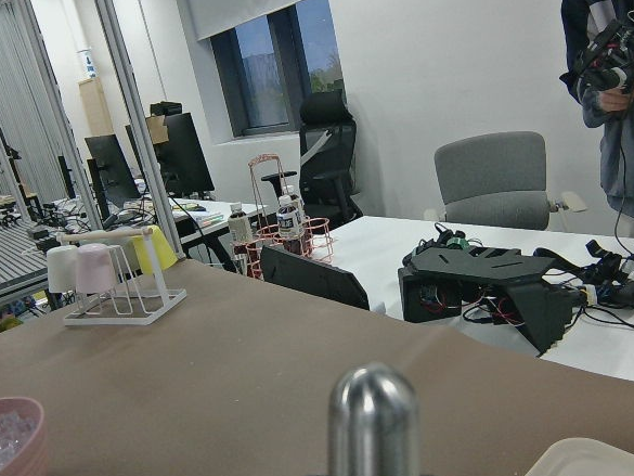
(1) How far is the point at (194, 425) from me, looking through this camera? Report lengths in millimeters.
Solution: 642
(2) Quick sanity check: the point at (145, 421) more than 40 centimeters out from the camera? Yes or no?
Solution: yes
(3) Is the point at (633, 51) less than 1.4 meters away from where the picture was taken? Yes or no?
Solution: yes
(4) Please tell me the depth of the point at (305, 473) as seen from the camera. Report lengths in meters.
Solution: 0.523
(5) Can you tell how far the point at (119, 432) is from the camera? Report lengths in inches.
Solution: 26.0
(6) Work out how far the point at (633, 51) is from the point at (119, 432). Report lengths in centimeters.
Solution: 119.4
